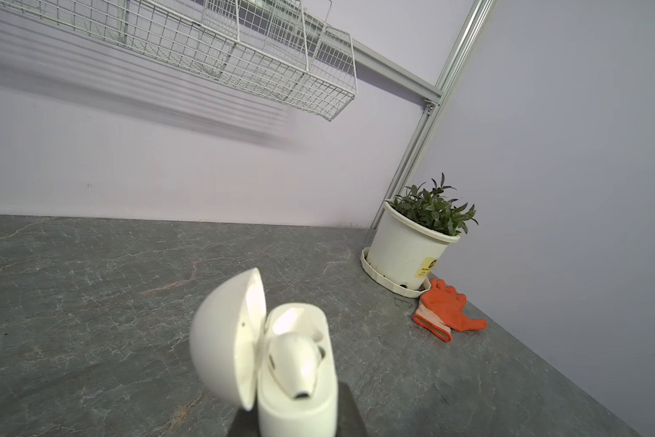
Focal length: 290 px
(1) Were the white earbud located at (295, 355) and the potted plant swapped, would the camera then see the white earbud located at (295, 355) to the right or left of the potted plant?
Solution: right
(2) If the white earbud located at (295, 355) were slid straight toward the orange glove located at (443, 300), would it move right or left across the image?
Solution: right
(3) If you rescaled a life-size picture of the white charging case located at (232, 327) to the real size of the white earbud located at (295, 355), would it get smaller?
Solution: yes
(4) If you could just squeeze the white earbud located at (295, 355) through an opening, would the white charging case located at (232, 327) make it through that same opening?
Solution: no
